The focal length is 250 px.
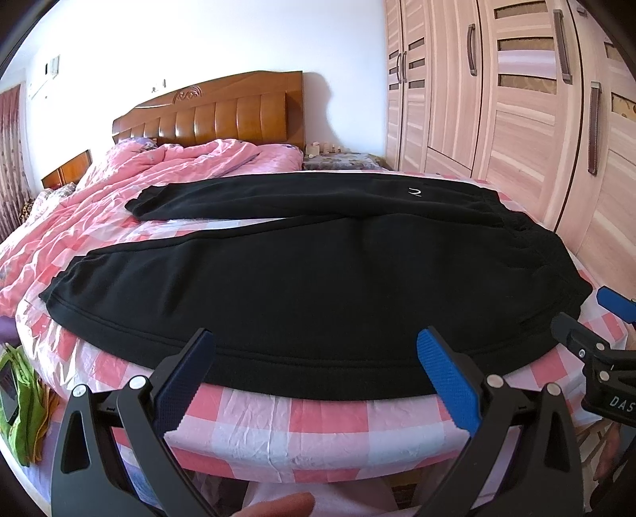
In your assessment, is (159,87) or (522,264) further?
(159,87)

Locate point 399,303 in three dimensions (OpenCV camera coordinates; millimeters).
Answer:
(80, 41, 230)

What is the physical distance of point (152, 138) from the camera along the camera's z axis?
149.6cm

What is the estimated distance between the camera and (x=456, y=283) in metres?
0.24

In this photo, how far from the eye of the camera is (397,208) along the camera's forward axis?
1.177 ft

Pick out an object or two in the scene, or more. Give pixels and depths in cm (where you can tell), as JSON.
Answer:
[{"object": "pink checked sheet", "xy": [326, 421], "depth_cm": 15.2}, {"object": "rumpled pink quilt", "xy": [131, 179]}]

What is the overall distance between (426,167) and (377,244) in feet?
3.23

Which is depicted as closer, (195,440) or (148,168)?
(195,440)

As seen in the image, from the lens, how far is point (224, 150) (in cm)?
120.9

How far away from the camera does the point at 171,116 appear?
1441 millimetres

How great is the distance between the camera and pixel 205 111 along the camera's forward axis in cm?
144.4

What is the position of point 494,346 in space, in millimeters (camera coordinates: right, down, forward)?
(166, 79, 177)

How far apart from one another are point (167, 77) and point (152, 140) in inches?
23.99

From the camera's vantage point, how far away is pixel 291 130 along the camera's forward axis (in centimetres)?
160.6

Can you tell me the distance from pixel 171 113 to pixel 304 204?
190.3 centimetres

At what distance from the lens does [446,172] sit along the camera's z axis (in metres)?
0.86

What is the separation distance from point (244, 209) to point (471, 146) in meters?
0.77
